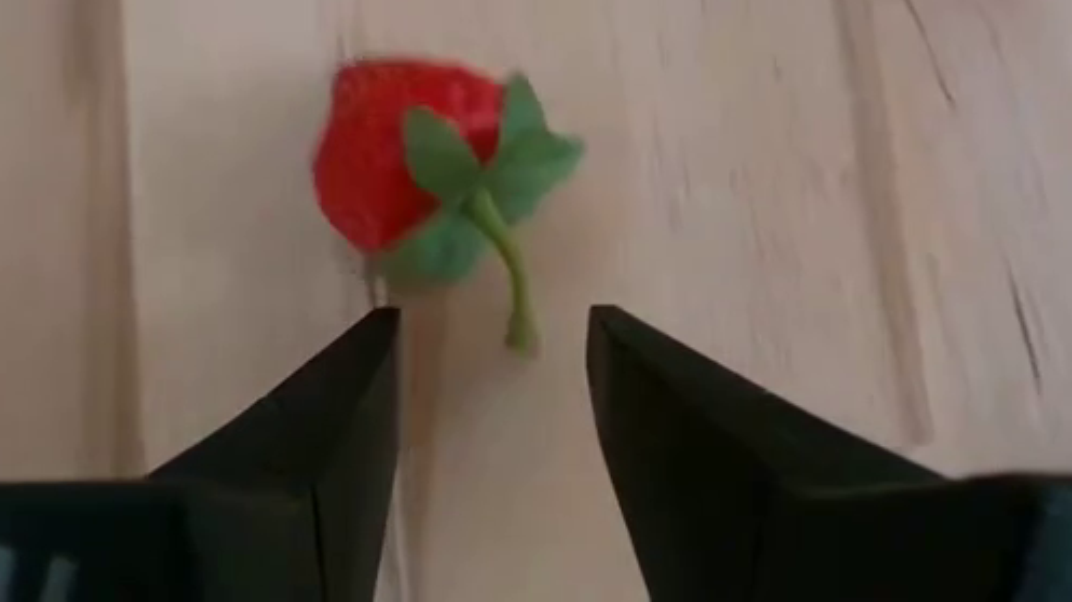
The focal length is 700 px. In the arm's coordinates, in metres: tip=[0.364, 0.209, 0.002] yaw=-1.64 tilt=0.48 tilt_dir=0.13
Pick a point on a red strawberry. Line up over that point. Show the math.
Red strawberry: at (406, 158)
Going straight down, the gripper lands at: (505, 331)
Gap right in the picture: about -0.013 m
Gap up in the picture: about 0.023 m
Picture right, in the arm's axes = (cos(yaw), sin(yaw)) = (cos(-1.64), sin(-1.64)) = (-0.069, -0.998)
Picture up, in the arm's axes = (-sin(yaw), cos(yaw)) = (0.998, -0.069)
Move = gap right * picture right + gap up * picture up = -0.013 * (-0.069, -0.998) + 0.023 * (0.998, -0.069) = (0.024, 0.011) m
Goal = tip + move = (0.364, 0.209) + (0.024, 0.011) = (0.388, 0.220) m
Length of the move = sqrt(0.024^2 + 0.011^2) = 0.026 m
Lined up before the move (within 0.02 m)? 0.026 >= 0.02, so no
